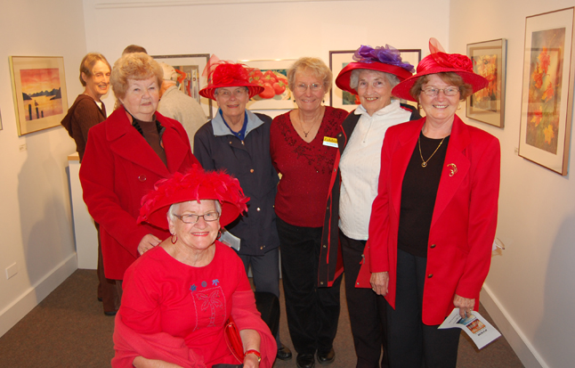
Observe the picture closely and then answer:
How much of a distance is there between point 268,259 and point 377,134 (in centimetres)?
104

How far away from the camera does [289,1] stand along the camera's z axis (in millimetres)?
4988

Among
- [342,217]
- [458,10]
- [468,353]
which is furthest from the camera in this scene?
[458,10]

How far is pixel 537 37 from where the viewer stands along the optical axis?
2.73 meters

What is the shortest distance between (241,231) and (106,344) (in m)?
1.59

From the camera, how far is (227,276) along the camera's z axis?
195cm

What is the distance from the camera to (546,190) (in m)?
2.69

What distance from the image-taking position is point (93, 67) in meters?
3.67

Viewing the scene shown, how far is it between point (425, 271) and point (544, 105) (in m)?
1.43

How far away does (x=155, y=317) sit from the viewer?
175 cm

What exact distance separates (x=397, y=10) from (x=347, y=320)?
3.44 meters

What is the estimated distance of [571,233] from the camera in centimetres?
239

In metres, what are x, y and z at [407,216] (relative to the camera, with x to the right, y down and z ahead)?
(0.56, 0.15, 2.04)

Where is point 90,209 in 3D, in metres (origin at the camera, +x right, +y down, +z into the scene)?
(-0.97, 0.13, 2.16)

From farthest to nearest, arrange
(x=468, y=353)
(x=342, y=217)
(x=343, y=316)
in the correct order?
(x=343, y=316) → (x=468, y=353) → (x=342, y=217)

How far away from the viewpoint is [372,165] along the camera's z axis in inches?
88.8

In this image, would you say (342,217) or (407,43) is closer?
(342,217)

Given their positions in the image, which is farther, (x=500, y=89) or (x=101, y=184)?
(x=500, y=89)

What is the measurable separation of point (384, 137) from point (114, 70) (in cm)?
141

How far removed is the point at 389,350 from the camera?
2230 millimetres

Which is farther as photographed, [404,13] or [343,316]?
[404,13]

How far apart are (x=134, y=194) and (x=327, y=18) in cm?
362

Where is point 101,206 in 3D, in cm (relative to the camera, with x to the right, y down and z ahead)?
(-91, 11, 214)
